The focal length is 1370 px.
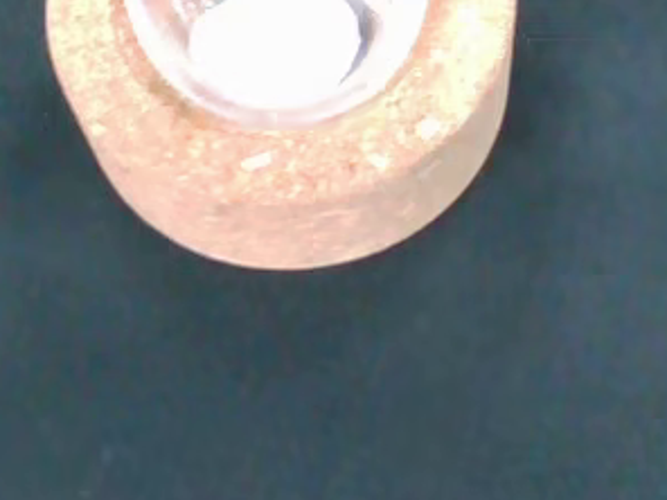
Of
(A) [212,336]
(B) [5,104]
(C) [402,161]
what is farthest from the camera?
(B) [5,104]

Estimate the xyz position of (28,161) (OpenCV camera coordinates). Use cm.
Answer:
(-5.6, -1.6, 25.6)

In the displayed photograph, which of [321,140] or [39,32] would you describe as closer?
[321,140]

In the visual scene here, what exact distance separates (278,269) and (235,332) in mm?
14

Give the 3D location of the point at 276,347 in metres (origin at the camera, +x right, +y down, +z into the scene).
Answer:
(-0.010, 0.017, 0.238)

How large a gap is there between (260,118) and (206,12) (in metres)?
0.019

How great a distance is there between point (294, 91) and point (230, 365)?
0.050 metres

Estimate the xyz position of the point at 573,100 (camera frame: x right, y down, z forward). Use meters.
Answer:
(0.045, -0.028, 0.254)

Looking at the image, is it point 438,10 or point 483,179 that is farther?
point 483,179

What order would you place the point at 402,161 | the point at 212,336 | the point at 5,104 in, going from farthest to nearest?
the point at 5,104, the point at 212,336, the point at 402,161

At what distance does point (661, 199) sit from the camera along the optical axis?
0.245 meters

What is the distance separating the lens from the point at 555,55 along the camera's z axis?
25.7cm

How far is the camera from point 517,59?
0.845 feet

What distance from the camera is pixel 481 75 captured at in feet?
0.731

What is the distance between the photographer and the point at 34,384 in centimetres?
23.9

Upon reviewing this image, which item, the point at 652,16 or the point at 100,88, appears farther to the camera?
the point at 652,16

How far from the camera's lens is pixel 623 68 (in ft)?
0.838

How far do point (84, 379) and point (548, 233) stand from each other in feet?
0.279

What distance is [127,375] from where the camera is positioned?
238mm

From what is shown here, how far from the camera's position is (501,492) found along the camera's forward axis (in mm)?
226

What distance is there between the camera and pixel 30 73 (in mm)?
263

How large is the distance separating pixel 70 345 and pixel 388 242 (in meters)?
0.058
